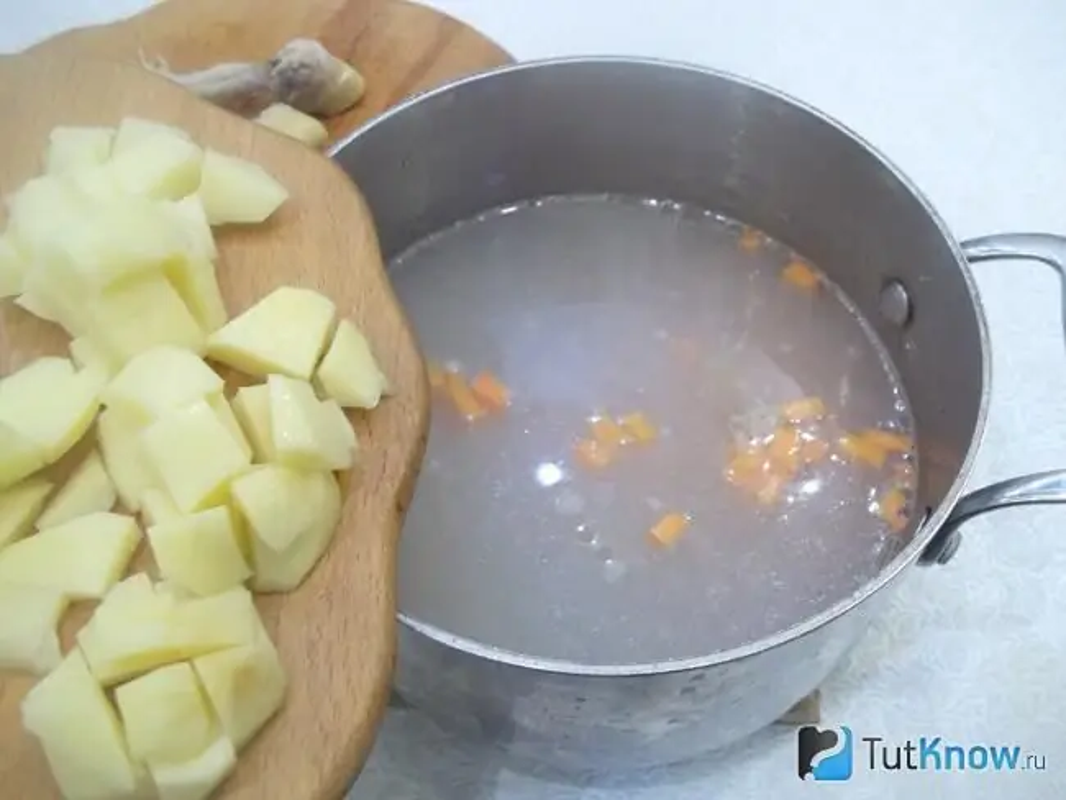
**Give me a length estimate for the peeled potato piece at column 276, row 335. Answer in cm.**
3.8

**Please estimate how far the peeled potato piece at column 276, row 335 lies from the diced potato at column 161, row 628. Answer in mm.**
92

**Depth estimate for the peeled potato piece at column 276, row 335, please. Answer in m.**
0.545

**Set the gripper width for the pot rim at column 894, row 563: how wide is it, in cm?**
17.9

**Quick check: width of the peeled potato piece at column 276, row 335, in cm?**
2.3

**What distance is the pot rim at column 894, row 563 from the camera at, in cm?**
55.8

